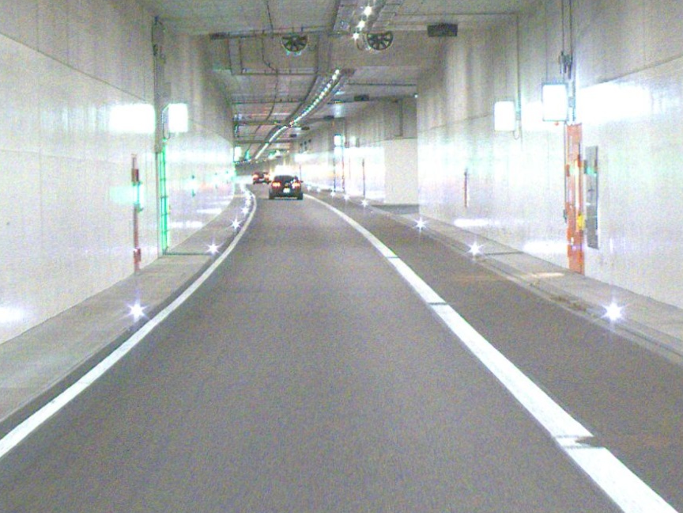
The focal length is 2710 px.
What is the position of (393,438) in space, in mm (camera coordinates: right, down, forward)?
(311, 1087, 16306)

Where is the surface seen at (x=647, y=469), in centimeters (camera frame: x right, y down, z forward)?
(164, 114, 1454)

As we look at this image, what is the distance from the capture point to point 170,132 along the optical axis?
50.8 m

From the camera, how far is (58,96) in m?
29.9

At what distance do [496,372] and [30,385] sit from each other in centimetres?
403

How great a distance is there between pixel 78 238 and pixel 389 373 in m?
10.5

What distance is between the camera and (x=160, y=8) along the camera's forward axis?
159 ft

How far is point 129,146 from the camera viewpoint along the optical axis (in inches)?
1588

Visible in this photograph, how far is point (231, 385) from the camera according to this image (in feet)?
67.5

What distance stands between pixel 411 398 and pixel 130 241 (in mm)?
20313

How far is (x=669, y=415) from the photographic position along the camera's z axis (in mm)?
17816

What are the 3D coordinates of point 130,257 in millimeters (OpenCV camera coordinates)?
(-3058, 17, 39128)

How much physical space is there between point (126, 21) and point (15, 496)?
1059 inches

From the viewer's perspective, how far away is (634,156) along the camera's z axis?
133ft

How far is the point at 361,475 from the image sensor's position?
46.3 ft

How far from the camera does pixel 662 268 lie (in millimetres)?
36815
